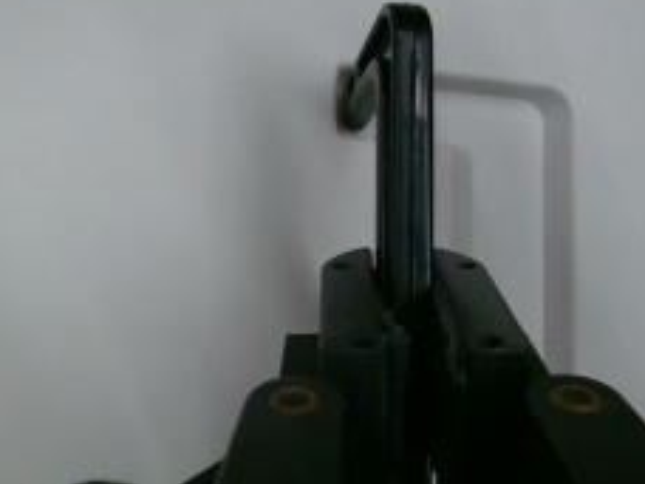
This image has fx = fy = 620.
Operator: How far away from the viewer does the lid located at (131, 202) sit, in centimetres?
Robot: Around 13.5 cm.
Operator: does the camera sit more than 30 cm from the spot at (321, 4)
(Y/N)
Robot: N.
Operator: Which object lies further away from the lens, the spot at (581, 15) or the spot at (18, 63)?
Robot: The spot at (581, 15).
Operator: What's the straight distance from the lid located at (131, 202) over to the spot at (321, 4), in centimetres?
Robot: Around 6.3 cm.
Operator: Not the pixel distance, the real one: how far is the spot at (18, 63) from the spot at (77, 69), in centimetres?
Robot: Around 1.1 cm.
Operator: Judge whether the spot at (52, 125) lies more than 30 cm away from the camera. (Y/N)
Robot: N.
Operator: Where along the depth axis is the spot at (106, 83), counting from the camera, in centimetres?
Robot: Around 13.4 cm.
